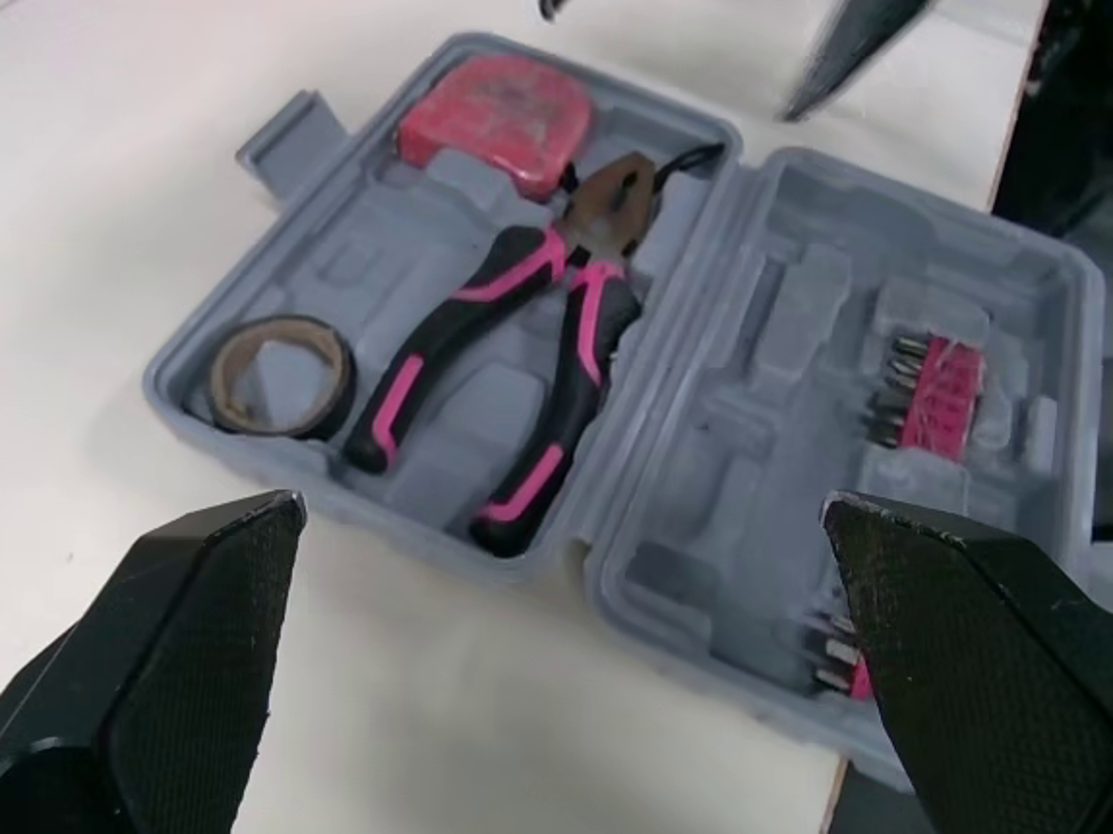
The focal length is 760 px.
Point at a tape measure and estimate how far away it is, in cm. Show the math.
Location: (498, 111)
Edges: (421, 97), (581, 142)
Size in pixels = sqrt((581 - 421)**2 + (142 - 97)**2) = 166 px
Real size ~ 6.0 cm
Distance from the camera = focal length * real size / size in pixels = 760 * 6.0 / 166 = 27.5 cm
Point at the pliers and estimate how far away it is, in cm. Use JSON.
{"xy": [589, 337], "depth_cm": 22.6}
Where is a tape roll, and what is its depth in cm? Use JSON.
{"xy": [279, 372], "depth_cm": 22.2}
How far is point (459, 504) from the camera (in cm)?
20.8
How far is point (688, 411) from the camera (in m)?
0.223
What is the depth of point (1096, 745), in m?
0.057
